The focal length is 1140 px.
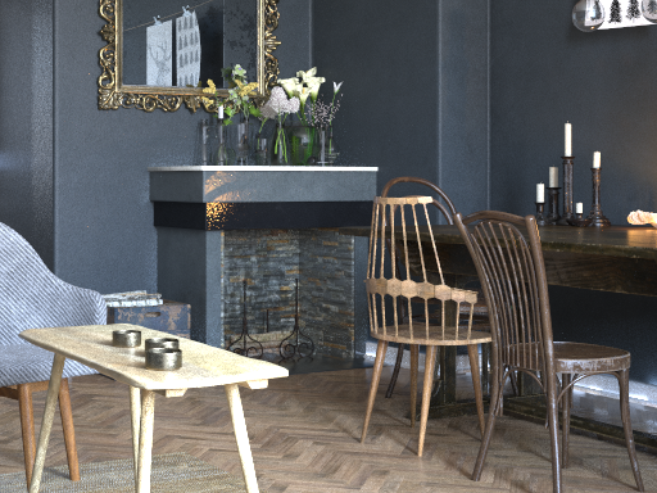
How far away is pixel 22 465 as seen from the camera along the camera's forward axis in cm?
357

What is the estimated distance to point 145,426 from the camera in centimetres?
217

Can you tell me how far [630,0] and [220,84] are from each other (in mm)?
2181

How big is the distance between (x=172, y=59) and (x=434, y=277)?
2118 mm

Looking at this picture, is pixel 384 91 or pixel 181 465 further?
pixel 384 91

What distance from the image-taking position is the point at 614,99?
4898 mm

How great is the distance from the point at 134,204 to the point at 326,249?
104 cm

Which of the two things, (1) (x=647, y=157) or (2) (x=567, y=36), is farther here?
(2) (x=567, y=36)

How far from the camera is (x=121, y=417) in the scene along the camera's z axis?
14.2 ft

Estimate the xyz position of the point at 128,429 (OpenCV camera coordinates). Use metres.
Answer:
(-0.72, 0.66, 4.12)

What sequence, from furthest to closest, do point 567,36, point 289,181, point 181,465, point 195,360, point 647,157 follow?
point 289,181, point 567,36, point 647,157, point 181,465, point 195,360

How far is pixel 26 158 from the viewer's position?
583 cm

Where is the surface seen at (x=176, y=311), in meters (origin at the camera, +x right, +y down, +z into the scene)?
(-0.70, 0.30, 5.24)

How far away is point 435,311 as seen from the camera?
529 centimetres

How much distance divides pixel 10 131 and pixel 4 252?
2838 mm

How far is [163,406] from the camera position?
4.55 metres

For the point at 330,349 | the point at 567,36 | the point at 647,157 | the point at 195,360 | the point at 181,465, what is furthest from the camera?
the point at 330,349

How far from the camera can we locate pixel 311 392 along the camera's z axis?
492cm

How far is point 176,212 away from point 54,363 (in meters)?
3.00

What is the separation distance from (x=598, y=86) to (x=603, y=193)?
0.45m

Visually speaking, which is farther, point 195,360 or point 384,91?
point 384,91

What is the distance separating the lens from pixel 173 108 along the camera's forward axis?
19.0ft

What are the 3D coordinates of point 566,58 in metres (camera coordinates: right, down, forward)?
(1.04, -0.83, 5.11)
